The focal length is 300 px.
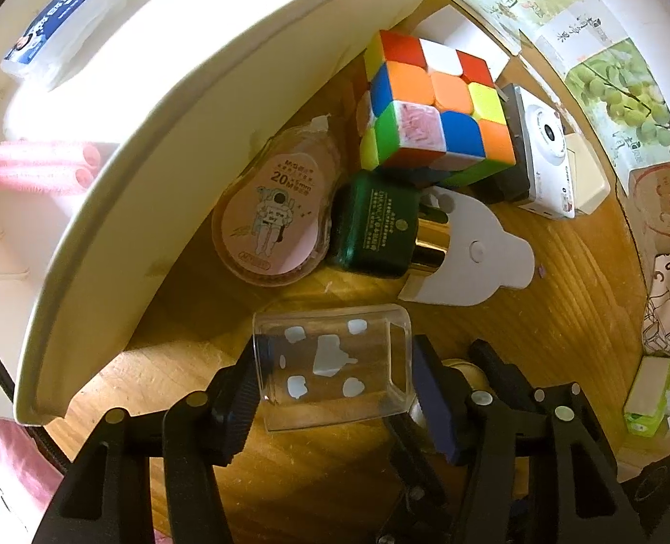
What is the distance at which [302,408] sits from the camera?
0.361 ft

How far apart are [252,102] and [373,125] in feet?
0.160

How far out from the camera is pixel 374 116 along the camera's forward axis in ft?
0.322

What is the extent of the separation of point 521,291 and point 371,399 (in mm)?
121

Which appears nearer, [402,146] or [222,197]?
[402,146]

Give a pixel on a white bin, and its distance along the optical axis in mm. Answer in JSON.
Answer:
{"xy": [153, 146], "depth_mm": 42}

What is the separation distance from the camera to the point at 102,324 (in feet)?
0.214

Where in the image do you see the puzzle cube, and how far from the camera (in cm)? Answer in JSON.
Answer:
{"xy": [437, 107], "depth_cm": 8.9}

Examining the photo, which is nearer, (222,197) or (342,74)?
(222,197)

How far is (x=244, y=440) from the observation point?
0.260ft

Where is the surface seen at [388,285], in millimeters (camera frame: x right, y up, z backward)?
(25, -6, -140)

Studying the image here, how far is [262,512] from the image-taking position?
0.124m

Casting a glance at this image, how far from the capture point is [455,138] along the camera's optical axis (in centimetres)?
8.9

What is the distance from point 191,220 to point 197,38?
0.119 m

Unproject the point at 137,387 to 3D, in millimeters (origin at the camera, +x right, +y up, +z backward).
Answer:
(-95, -56, -111)

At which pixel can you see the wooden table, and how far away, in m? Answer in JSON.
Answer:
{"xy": [577, 309], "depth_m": 0.181}

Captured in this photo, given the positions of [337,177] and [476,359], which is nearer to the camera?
[337,177]

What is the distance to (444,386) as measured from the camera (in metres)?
0.081

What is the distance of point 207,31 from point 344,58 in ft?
0.285

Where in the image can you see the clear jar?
[331, 367]

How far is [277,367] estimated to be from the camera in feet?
0.361
